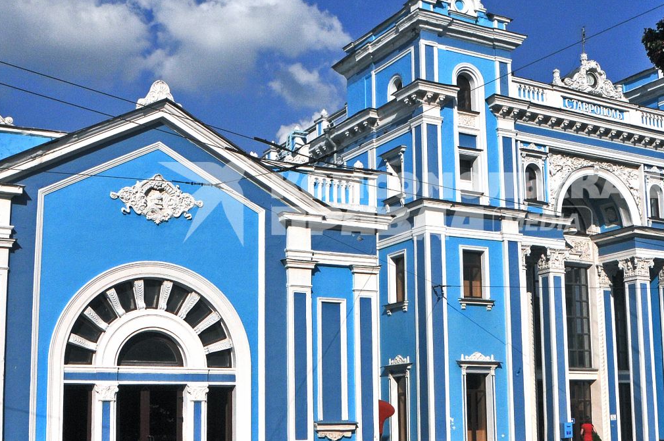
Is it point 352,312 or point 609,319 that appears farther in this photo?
point 609,319

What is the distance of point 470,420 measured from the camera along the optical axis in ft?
102

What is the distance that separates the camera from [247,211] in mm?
23384

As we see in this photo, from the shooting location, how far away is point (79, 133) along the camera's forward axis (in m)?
21.8

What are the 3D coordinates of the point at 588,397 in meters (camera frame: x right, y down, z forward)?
(9.22, 6.35, 35.60)

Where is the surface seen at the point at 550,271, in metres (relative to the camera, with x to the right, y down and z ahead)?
(7.50, 1.75, 34.03)

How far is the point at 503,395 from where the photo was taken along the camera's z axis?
104ft

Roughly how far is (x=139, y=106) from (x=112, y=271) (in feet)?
12.0

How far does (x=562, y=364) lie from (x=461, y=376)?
478cm

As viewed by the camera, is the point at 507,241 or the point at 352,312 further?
the point at 507,241

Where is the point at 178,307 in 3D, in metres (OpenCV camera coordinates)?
(-3.37, 1.93, 22.60)

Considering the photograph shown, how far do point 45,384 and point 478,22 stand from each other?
19.4m

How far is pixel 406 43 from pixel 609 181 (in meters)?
9.30

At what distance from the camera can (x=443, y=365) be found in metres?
30.7

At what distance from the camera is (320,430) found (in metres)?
22.7

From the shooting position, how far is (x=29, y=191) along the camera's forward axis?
2145 cm

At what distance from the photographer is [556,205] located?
34413 millimetres

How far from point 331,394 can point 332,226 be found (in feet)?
12.8

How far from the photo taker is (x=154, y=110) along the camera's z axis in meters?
22.5

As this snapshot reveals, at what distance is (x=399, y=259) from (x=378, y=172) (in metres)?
8.70

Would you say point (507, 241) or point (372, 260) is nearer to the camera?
point (372, 260)
